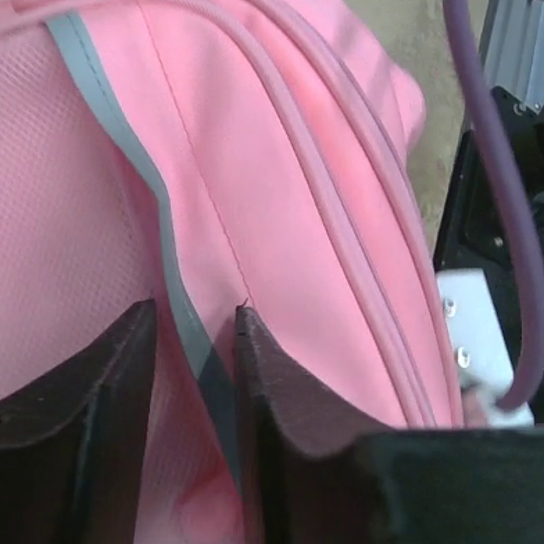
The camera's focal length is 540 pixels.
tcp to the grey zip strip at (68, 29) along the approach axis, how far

Around 6.4 cm.

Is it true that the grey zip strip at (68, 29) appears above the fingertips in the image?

Yes.

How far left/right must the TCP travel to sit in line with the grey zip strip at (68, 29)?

3.6 cm to the left.

